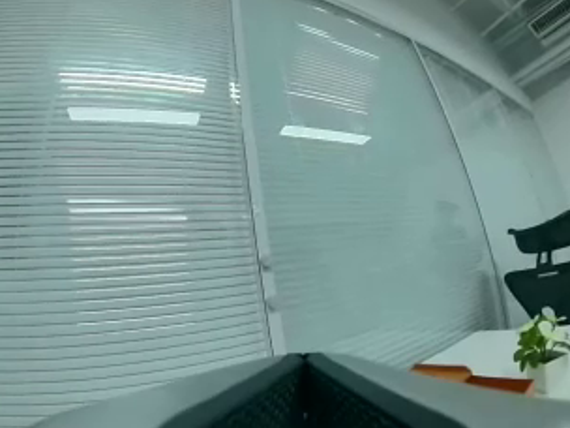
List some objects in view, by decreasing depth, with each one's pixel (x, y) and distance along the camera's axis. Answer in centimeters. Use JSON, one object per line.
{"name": "white window blind", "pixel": [512, 173], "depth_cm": 151.9}
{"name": "orange flat object", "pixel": [522, 385], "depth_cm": 35.3}

